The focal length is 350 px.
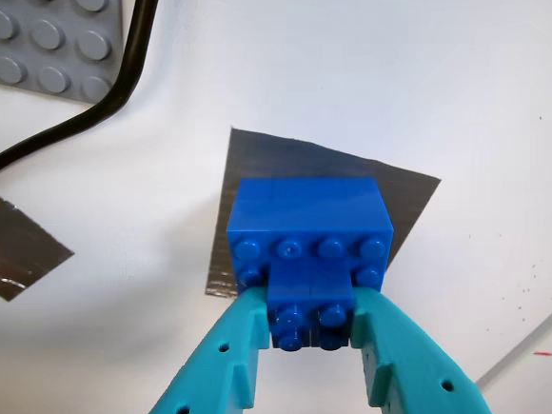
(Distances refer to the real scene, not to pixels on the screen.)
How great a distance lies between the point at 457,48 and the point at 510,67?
1.1 centimetres

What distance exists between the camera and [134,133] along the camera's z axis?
0.074 metres

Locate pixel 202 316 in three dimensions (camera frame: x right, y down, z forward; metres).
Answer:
(-0.023, 0.034, 0.107)

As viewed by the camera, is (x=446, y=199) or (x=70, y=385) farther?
(x=70, y=385)

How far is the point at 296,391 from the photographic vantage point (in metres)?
0.133

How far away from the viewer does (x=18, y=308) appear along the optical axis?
10.4 centimetres

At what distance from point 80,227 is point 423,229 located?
3.31 inches

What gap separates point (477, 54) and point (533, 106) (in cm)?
1.7

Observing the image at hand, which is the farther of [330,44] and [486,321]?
[486,321]

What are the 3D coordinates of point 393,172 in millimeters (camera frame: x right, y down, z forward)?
(26, -7, 79)

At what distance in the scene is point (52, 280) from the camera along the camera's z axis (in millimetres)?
98

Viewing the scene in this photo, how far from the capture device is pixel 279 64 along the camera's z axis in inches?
2.67

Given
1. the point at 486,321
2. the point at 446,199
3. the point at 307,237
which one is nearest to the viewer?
the point at 307,237

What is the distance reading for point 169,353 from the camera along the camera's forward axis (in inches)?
4.65

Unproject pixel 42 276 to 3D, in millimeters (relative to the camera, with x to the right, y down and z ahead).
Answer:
(-63, 19, 97)

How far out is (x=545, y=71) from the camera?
0.229ft

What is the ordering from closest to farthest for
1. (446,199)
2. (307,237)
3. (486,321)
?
(307,237) < (446,199) < (486,321)

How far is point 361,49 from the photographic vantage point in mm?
67

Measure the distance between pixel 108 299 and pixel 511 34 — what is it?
0.113m

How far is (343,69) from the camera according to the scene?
6.9 centimetres

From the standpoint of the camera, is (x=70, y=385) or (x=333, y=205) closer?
(x=333, y=205)

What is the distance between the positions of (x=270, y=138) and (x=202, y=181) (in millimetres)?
18
